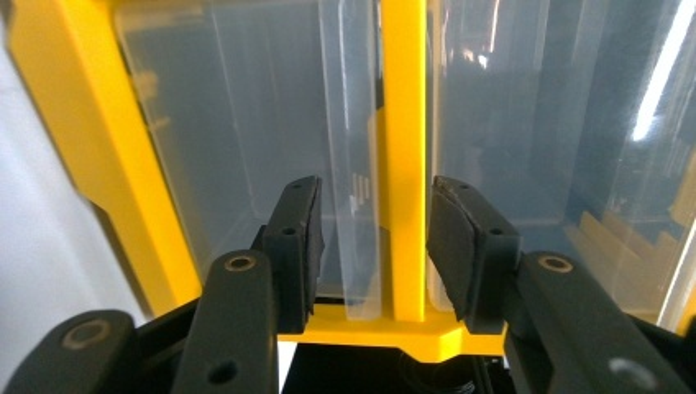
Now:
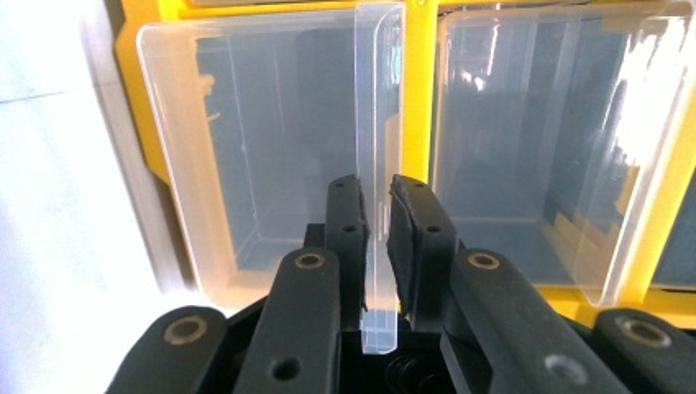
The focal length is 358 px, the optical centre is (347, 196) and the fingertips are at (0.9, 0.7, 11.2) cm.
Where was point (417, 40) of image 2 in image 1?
[401, 11]
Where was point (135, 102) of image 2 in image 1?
[48, 110]
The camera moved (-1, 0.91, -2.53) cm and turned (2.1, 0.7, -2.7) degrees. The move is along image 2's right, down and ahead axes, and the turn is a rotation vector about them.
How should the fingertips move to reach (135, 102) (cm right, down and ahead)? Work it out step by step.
Match in image 1: (48, 110)
Lens distortion: small
With the camera's turn undone = (48, 110) rotated by (-2.1, -0.7, 2.7) degrees = (47, 109)
Shift in x = 47 - 135 = -88 px
Pixels from centre = 47 - 347 = -300 px
Depth = (focal length · move right - pixels from centre · move ahead) / shift = (358 · (-1) - (-300) · (-2.53)) / (-88) = (-358 - 759) / (-88) = -1117 / (-88) = 12.7 cm
Right of the camera = (x - centre x) · depth / focal length = (135 - 347) · 12.7 / 358 = -7.5 cm
Down from the camera = (y - centre y) · depth / focal length = (102 - 196) · 12.7 / 358 = -3.3 cm
Offset = (right, down, depth) - fingertips = (-7.5, -3.3, 12.7) - (0.9, 0.7, 11.2) = (-8.4, -4.0, 1.5) cm
Between the fingers? no
